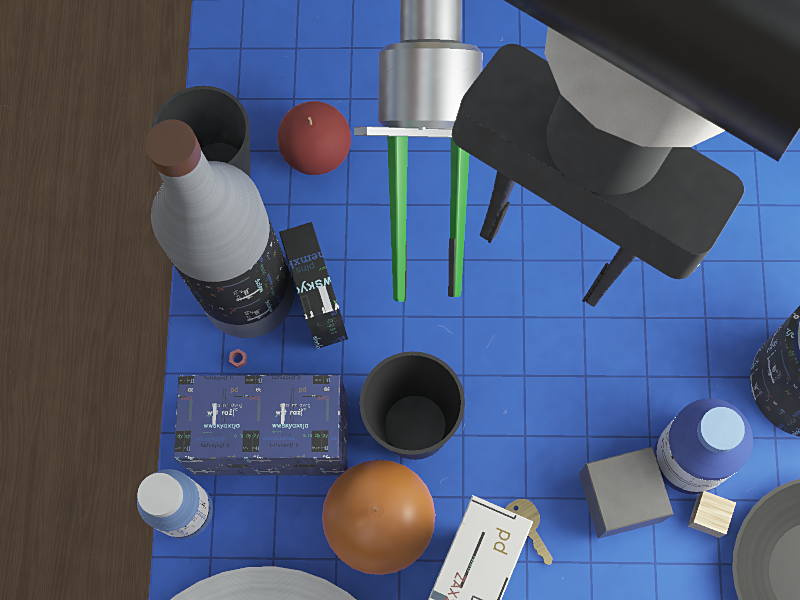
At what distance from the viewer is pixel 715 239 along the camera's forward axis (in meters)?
0.518

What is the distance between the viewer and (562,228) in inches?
40.61

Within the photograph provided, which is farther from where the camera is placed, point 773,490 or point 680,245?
point 773,490

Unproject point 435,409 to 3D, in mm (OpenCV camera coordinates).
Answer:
(28, 87, 987)

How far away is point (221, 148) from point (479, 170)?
21.9cm

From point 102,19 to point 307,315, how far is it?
1132 millimetres

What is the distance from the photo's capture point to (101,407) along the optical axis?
171.9 centimetres

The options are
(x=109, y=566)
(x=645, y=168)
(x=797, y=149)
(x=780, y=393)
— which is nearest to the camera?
(x=645, y=168)

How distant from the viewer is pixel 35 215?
71.08 inches

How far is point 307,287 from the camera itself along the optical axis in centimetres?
93.1

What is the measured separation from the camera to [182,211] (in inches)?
31.43

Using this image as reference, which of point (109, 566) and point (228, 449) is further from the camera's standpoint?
point (109, 566)

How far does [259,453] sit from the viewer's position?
904 millimetres

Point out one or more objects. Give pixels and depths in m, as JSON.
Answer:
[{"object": "cup", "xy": [412, 404], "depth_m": 0.989}, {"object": "cube", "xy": [711, 514], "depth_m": 0.934}]

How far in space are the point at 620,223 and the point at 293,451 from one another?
43.8 centimetres

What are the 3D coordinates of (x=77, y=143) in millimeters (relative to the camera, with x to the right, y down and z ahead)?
(-475, -230, 1836)

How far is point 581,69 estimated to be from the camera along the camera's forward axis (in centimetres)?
43.9

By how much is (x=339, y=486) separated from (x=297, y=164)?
0.271m
